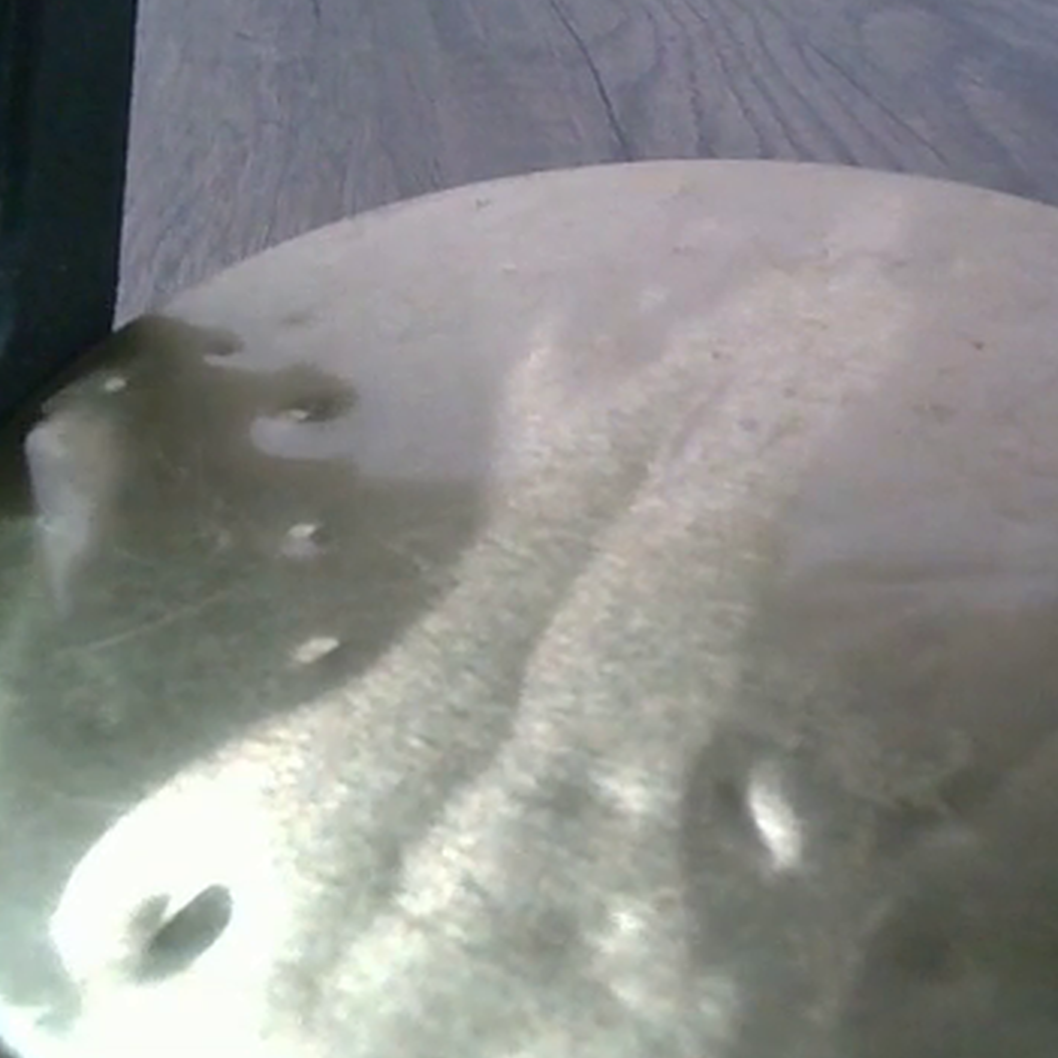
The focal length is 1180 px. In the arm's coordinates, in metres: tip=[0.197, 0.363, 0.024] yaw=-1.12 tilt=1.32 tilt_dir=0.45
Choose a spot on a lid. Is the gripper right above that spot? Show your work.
Lid: pixel (685, 712)
Spot straight below the gripper: (697, 955)
Gap right in the picture ~ -0.002 m
Gap up in the picture ~ -0.017 m (measured in the arm's xy plane; from this camera angle, the point appears above the landing spot)
Picture right, in the arm's axes = (cos(yaw), sin(yaw)) = (cos(-1.12), sin(-1.12)) = (0.436, -0.900)
Picture up, in the arm's axes = (-sin(yaw), cos(yaw)) = (0.900, 0.436)
Move = gap right * picture right + gap up * picture up = -0.002 * (0.436, -0.900) + (-0.017) * (0.900, 0.436) = (-0.016, -0.006) m
Target = tip + move = (0.197, 0.363) + (-0.016, -0.006) = (0.181, 0.357) m
Length of the move = sqrt((-0.016)**2 + (-0.006)**2) = 0.017 m
Lined up (within 0.02 m)? 0.017 < 0.02, so yes
